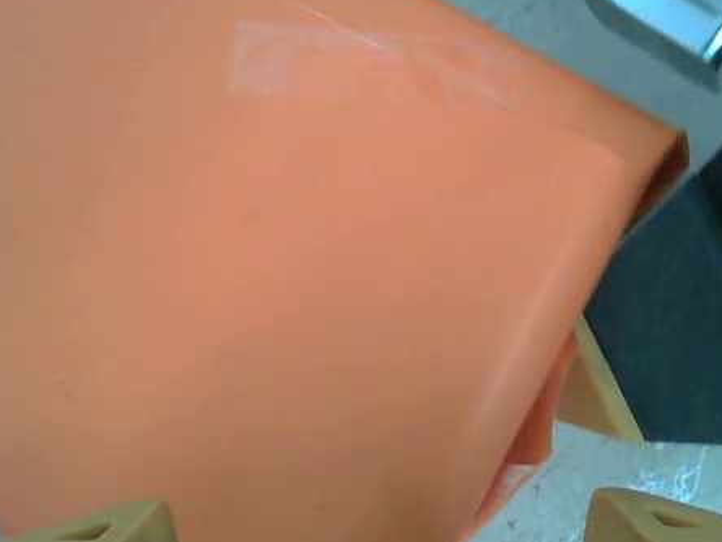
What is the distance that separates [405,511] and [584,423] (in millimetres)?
59

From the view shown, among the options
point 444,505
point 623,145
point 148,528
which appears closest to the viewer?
point 148,528

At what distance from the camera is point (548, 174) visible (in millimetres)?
135

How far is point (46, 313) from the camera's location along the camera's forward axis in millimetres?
130

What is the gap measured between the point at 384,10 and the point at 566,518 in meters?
0.152

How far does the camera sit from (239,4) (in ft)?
0.490

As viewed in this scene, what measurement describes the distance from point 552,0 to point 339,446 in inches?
7.68

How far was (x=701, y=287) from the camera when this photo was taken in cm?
13.0

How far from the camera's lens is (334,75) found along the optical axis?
0.470ft

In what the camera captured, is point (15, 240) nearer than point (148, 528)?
No

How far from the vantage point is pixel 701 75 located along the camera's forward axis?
0.496 feet

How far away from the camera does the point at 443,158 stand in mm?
137

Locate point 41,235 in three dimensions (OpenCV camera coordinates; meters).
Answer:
(-0.068, -0.008, 0.135)

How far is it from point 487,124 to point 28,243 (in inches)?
3.99

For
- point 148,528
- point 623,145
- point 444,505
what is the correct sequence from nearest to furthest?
point 148,528 → point 444,505 → point 623,145

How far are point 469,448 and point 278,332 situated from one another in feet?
0.144

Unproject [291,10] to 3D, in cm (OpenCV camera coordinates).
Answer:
(-1.6, -6.0, 14.8)

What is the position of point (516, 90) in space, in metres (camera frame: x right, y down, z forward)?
(0.035, -0.040, 0.142)

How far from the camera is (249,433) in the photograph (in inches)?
4.84

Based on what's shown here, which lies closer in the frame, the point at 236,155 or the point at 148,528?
the point at 148,528

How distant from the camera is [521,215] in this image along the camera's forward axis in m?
0.133

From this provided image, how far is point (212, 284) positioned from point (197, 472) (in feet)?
0.123
